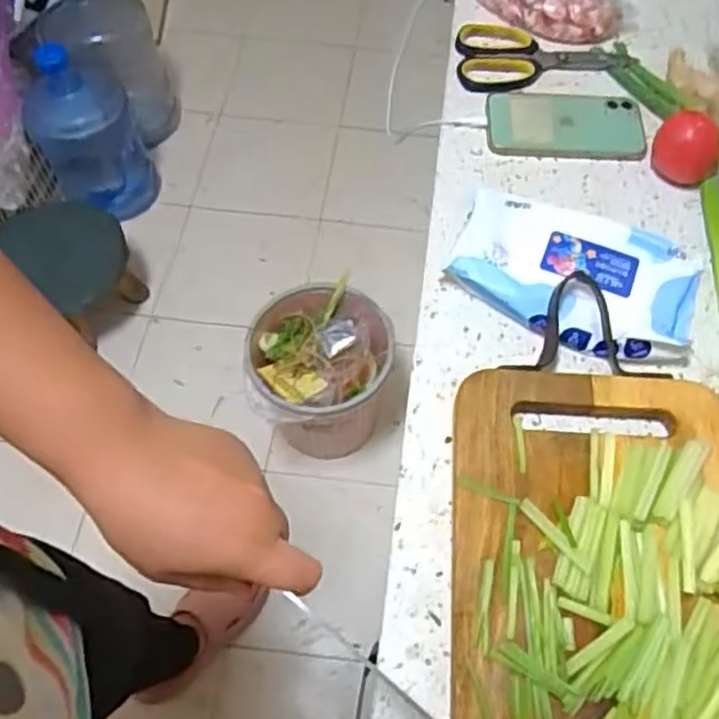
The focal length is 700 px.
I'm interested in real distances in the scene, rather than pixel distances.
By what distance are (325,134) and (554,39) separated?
104.2 centimetres

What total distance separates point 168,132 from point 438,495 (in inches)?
59.39

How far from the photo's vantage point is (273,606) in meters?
1.21

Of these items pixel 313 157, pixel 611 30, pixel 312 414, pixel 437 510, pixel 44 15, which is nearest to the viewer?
pixel 437 510

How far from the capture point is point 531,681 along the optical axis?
420mm

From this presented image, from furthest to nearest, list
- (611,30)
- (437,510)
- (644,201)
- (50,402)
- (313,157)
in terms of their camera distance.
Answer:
(313,157), (611,30), (644,201), (437,510), (50,402)

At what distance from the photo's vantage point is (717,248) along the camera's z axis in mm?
575

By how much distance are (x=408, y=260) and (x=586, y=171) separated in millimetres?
840

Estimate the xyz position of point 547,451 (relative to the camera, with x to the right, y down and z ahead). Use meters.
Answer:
(0.133, 0.064, 0.489)

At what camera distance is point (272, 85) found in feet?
5.77

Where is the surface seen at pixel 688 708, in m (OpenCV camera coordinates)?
(0.194, 0.205, 0.404)

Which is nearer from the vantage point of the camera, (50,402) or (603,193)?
(50,402)

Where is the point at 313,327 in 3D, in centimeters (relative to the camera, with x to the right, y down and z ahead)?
(-7.6, -5.6, 119.3)

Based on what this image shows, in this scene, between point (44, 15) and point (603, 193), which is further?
point (44, 15)

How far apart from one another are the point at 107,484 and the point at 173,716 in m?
0.97

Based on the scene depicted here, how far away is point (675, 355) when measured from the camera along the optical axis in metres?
0.53

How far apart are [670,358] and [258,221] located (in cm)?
120.6

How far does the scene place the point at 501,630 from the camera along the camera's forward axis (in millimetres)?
434

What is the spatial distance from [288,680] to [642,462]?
0.89 metres

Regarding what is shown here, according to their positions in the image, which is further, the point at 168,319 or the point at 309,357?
the point at 168,319

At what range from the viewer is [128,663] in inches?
42.13

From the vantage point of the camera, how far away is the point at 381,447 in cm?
132.1

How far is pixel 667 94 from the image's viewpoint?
2.194 feet
